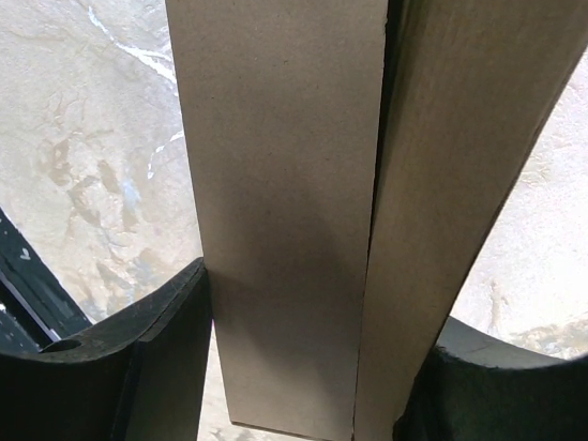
- Find the depth of the spot at pixel (81, 123).
- 20.7 cm
- Estimate the distance from the camera to the spot at pixel (452, 34).
- 6.7 cm
- Estimate depth: the spot at pixel (457, 141).
- 6.7 cm
- Can you tell how far the spot at pixel (449, 351) is from the camera?
- 7.0 cm
- What's the length of the vector from the spot at pixel (352, 329) to the spot at pixel (386, 43)?
- 8.1 cm
- Depth estimate for the spot at pixel (0, 320), please.
- 25.9 cm
- What's the distance to the spot at pixel (386, 43) from the camera position?
- 8.9 cm
